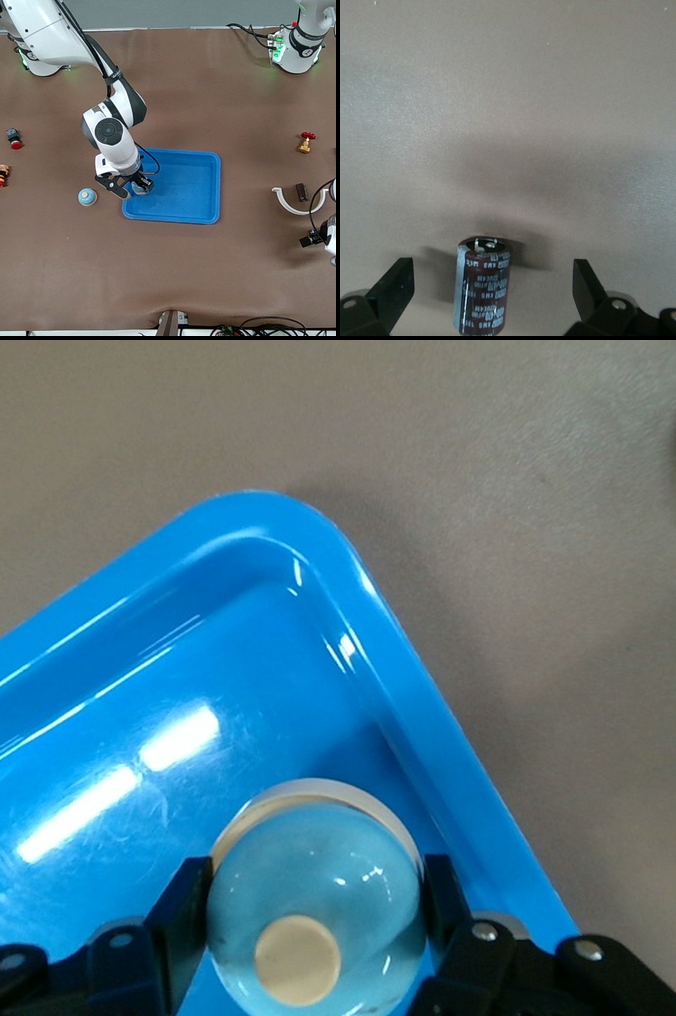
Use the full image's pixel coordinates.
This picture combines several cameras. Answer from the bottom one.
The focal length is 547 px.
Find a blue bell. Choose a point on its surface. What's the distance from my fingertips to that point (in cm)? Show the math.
Where the fingertips would meet: at (316, 879), depth ~ 16.4 cm
Blue bell: at (315, 892), depth ~ 12.7 cm
Forward = object depth - fingertip depth = 12.7 - 16.4 = -3.7 cm
Right of the fingertips ~ 0.2 cm
Down from the fingertips ~ -1.0 cm
Distance = sqrt(forward**2 + right**2 + down**2) = sqrt((-3.7)**2 + 0.2**2 + (-1.0)**2) = 3.8 cm
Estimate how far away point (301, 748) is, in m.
0.190
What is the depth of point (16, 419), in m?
0.196
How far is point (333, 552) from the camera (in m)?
0.153
